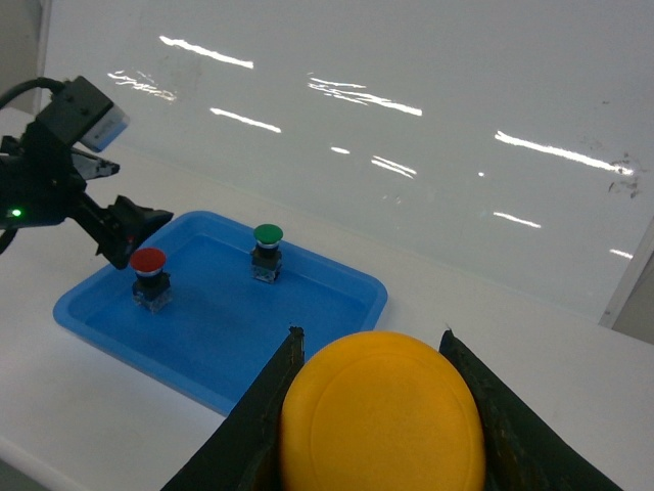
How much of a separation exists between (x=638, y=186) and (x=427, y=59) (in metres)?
0.36

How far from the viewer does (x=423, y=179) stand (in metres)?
0.66

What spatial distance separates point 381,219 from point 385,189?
0.05m

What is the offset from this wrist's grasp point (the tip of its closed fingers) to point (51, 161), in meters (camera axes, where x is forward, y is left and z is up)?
(0.232, 0.239, 0.100)

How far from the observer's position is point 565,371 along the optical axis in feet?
1.73

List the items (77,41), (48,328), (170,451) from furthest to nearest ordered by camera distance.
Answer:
(77,41), (48,328), (170,451)

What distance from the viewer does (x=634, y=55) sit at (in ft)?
1.80

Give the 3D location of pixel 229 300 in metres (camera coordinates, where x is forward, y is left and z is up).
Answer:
(0.527, 0.133, -0.058)

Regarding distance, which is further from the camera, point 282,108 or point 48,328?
point 282,108

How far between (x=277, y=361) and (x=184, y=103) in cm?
79.6

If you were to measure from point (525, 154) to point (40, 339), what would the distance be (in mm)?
677

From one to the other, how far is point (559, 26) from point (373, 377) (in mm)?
673

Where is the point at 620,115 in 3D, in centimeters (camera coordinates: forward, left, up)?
(56.8, -40.2, 19.6)

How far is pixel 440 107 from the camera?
2.077ft

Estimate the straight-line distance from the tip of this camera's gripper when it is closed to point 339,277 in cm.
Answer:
46.5

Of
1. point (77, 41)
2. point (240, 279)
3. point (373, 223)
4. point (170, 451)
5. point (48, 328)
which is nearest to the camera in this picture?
point (170, 451)

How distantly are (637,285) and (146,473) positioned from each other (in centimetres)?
68.0

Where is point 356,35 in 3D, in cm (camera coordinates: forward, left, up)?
(64.9, -3.7, 35.1)

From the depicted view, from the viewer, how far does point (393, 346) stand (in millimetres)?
78

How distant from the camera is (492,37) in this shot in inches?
23.31

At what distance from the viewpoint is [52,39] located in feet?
2.71

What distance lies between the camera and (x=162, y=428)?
39.2 centimetres

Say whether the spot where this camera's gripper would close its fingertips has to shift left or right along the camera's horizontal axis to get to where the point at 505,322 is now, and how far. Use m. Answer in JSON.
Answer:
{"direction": "right", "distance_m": 0.236}

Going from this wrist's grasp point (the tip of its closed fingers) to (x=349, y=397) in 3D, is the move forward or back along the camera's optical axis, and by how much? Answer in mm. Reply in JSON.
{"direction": "back", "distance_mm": 30}

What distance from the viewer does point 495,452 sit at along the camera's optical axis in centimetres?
6.8

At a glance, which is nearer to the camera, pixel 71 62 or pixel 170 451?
pixel 170 451

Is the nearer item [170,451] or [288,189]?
[170,451]
